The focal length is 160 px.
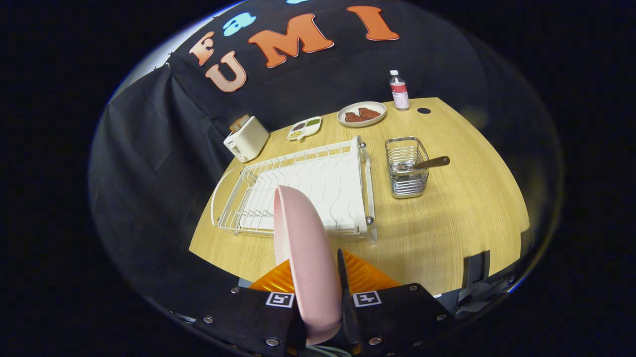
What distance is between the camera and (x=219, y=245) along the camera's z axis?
425 mm

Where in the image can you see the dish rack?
[307,191]

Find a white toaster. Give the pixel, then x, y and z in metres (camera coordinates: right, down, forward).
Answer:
[246, 139], at (-0.321, -0.221, 0.605)

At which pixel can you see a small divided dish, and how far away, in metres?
(304, 128), 0.656 metres

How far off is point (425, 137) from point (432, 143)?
0.108ft

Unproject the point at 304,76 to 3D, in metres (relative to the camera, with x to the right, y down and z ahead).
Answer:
(-0.088, -0.580, 0.592)

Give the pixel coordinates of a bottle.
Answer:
(399, 90)

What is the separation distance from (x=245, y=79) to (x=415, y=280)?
1.093 meters

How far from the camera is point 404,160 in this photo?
1.059 ft

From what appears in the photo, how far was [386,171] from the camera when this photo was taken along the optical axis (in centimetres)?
37.1

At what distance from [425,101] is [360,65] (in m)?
0.327

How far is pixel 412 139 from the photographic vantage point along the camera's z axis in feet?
0.881

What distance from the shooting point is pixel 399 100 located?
1.523ft

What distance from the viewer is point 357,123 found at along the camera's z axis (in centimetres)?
50.4

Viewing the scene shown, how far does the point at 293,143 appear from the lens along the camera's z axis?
2.064 ft

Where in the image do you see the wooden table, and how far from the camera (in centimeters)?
(447, 223), 23.3 centimeters

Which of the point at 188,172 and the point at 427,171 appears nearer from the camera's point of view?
the point at 427,171

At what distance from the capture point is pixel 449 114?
1.257 ft

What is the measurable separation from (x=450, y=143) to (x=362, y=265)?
0.430 metres

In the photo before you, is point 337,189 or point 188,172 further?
point 188,172

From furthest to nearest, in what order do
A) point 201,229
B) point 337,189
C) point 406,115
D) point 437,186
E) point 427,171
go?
point 201,229, point 406,115, point 337,189, point 437,186, point 427,171

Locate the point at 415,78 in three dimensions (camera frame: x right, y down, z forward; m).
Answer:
(0.412, -0.549, 0.477)

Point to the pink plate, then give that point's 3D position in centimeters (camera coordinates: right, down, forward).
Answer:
[305,257], at (-1.0, 4.7, 8.3)
